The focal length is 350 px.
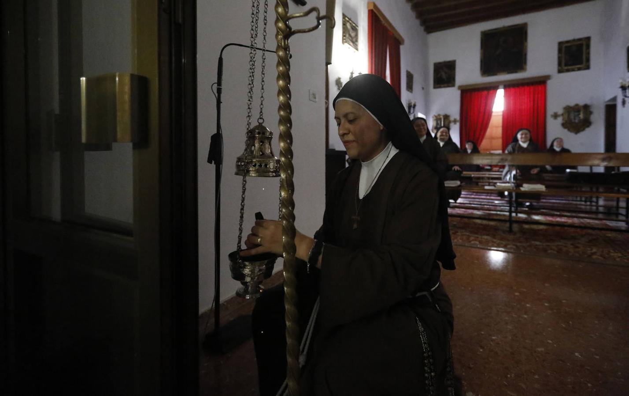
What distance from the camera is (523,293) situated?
2518mm

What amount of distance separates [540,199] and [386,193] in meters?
5.97

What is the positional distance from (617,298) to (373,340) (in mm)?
2399

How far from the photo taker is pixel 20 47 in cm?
107

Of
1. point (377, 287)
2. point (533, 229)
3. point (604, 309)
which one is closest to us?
point (377, 287)

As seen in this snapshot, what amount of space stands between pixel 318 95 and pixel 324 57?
38 cm

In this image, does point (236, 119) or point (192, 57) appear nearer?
point (192, 57)

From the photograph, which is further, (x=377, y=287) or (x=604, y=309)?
(x=604, y=309)

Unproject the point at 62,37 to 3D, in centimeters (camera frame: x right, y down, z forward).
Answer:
(-72, -46, 100)

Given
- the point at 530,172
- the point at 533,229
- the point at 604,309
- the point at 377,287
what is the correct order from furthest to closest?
the point at 530,172
the point at 533,229
the point at 604,309
the point at 377,287

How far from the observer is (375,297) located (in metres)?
0.89

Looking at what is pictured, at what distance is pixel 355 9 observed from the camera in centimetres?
571

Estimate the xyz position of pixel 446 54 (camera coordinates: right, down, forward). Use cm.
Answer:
(408, -445, 1094)

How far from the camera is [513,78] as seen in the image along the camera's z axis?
1036 cm

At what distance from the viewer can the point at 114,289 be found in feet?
2.87

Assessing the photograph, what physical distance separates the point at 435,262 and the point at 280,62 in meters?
0.90

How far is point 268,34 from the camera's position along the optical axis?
104 inches

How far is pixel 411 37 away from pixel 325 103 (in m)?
6.86

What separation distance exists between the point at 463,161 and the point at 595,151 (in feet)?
20.9

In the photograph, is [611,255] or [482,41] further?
[482,41]

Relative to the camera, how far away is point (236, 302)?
237cm

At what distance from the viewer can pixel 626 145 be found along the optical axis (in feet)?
25.5

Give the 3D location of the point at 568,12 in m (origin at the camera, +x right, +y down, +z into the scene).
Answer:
(6.81, -4.98, 9.45)
